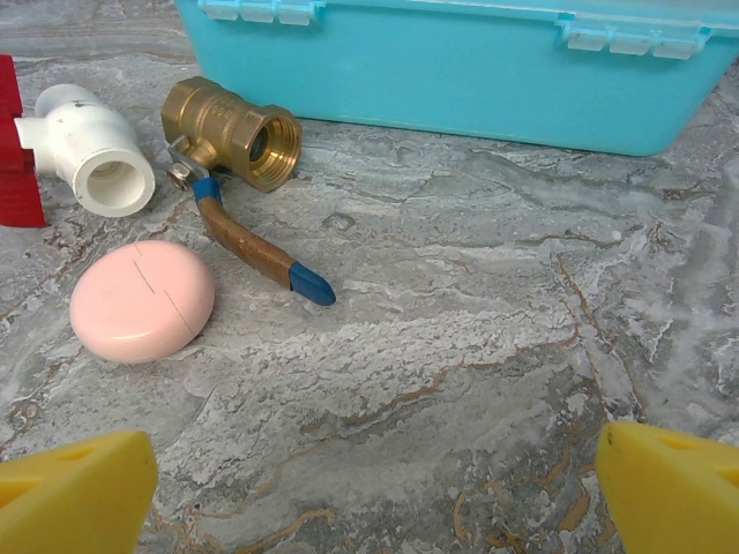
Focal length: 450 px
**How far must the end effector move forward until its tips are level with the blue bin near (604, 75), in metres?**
Counting only the direction the gripper points, the blue bin near (604, 75) is ahead of the jaw tips by 0.143 metres.

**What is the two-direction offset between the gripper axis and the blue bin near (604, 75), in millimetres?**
To line the gripper up with the blue bin near (604, 75) in its own frame, it should move 101 millimetres to the right and 69 millimetres up.

